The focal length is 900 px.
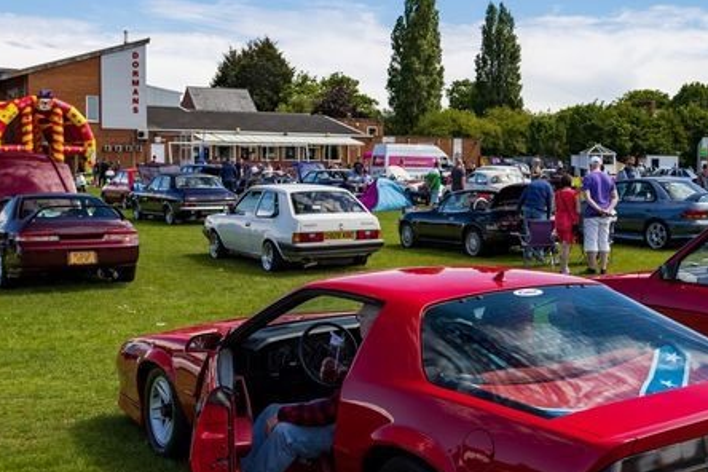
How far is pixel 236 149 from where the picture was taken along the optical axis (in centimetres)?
6884

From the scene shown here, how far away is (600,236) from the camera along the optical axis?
13.4m

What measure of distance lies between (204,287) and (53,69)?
47.6 metres

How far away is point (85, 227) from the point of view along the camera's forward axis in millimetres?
12824

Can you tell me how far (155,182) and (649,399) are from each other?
2336 cm

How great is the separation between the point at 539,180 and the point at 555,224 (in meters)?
2.21

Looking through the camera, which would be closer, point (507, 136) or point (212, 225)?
point (212, 225)

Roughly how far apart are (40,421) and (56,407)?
1.19 feet

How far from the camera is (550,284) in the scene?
4191 millimetres

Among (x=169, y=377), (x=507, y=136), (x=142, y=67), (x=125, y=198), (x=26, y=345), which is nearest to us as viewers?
(x=169, y=377)

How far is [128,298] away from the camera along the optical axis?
1235cm

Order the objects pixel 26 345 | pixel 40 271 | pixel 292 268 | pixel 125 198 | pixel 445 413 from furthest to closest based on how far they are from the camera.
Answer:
1. pixel 125 198
2. pixel 292 268
3. pixel 40 271
4. pixel 26 345
5. pixel 445 413

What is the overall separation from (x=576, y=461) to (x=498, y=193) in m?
14.0

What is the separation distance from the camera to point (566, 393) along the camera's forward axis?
136 inches

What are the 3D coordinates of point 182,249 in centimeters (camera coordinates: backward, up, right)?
(-1835, -27, -340)

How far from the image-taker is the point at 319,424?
4.38 meters

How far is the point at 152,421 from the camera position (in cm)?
575

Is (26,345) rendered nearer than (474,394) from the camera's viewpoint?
No

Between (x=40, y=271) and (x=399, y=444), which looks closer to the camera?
(x=399, y=444)

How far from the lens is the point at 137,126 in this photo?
59185 mm

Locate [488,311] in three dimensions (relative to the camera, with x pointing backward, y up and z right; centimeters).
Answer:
(-392, -33, 60)

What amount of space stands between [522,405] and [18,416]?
457 cm

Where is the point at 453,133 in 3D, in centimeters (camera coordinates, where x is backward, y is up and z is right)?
(-7917, 910, 891)
